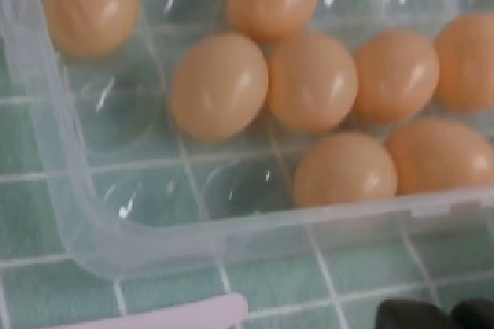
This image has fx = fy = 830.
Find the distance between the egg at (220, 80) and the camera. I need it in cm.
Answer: That's 37.0cm.
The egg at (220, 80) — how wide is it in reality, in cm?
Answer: Around 4.3cm across.
